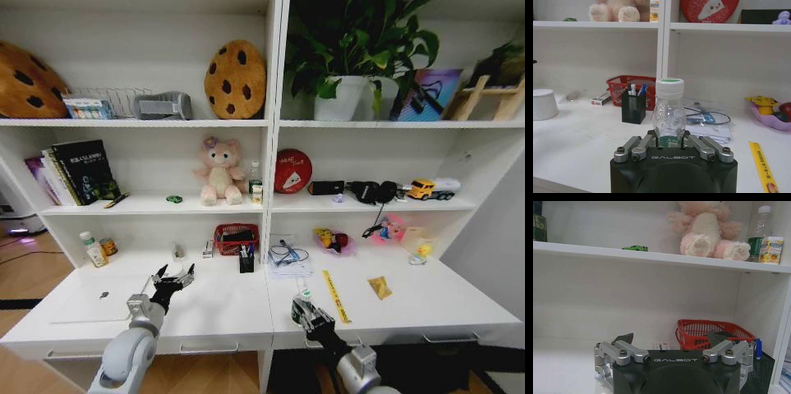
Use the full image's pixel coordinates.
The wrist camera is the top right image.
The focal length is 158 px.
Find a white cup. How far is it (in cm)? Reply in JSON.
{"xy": [543, 104], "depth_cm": 55.9}
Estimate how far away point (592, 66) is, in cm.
87.5
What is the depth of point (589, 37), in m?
0.825
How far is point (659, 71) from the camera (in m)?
0.549
